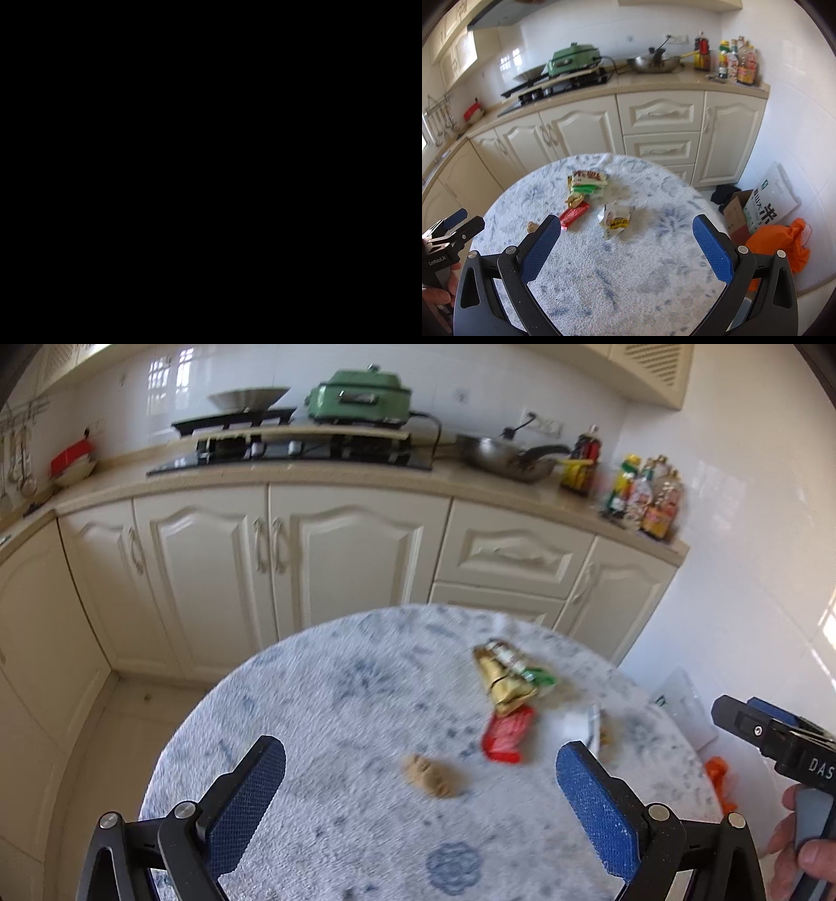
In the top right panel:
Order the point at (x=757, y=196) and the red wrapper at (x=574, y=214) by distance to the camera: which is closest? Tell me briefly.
The red wrapper at (x=574, y=214), I think.
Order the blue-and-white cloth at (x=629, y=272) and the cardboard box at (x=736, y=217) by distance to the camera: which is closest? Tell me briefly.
The blue-and-white cloth, I think.
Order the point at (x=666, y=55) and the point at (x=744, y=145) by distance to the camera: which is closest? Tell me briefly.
The point at (x=666, y=55), I think.
